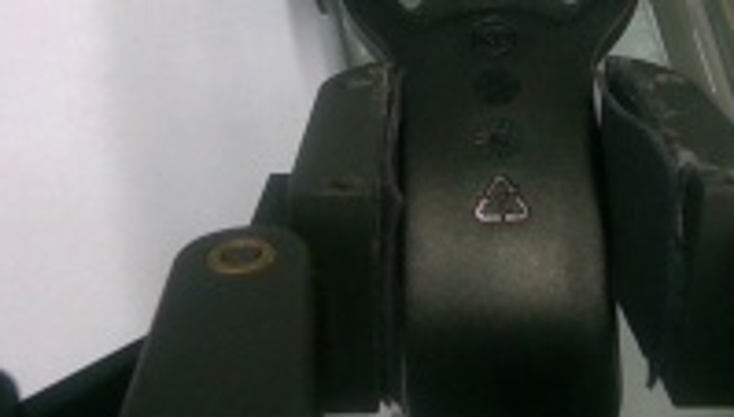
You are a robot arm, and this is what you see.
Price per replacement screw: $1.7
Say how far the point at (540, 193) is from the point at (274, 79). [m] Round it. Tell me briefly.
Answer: Somewhere around 0.09 meters.
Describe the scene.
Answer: A black object with a smooth, rounded body sits between two dark gripper jaws, with a triangular arrow symbol marked on it. A dark arm with a brass-coloured ring is at the lower left. The background on the left is a plain pale surface, and the picture is rather blurry.
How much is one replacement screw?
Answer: One replacement screw costs $1.7.
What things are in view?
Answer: In view are a smooth black object, dark gripper parts on either side of it, and a pale surface behind.
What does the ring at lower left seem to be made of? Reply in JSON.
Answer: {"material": "brass-coloured metal"}
